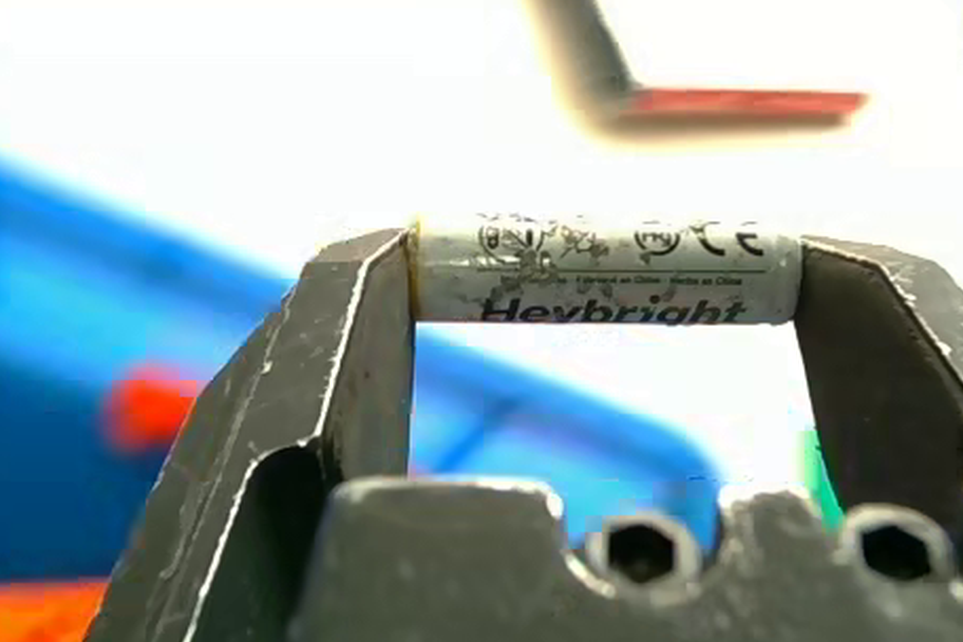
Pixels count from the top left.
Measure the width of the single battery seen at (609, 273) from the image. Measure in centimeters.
1.3
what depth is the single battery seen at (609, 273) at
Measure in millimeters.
105
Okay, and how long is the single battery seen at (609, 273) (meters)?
0.048
